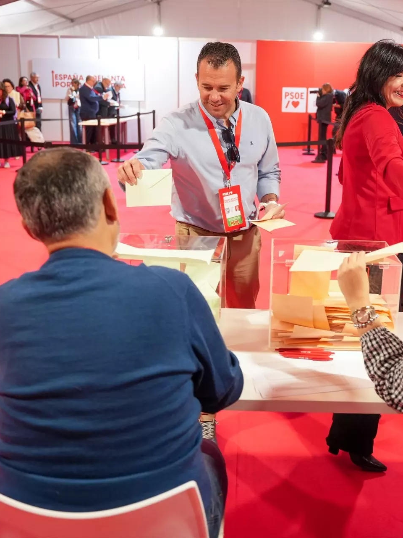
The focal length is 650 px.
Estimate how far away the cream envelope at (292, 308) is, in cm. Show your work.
Opposite edges: (271, 307), (313, 312)
Real span ≈ 11.7 cm
Apparent span = √((313 - 271)² + (312 - 307)²) = 42 px
Depth = focal length × real span / apparent span = 650 × 11.7 / 42 = 181.1 cm
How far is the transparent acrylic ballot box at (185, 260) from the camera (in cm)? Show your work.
Opposite edges: (116, 253), (224, 253)
Real span ≈ 31.2 cm
Apparent span = 224 - 116 = 108 px
Depth = focal length × real span / apparent span = 650 × 31.2 / 108 = 187.8 cm
